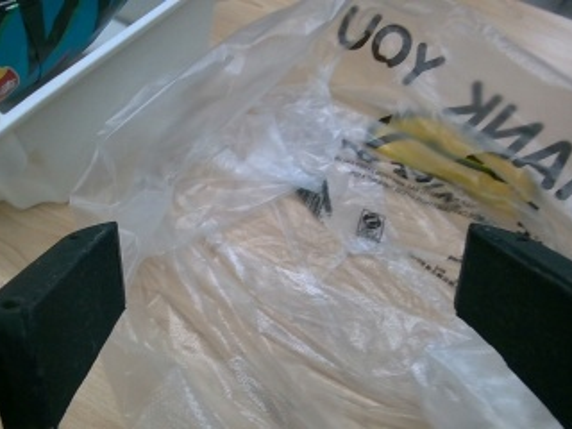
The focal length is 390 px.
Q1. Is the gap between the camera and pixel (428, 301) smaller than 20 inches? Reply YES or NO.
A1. YES

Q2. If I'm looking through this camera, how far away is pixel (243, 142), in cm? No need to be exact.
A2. The camera is 24 centimetres from pixel (243, 142).

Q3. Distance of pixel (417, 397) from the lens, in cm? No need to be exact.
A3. Roughly 19 centimetres from the viewpoint.

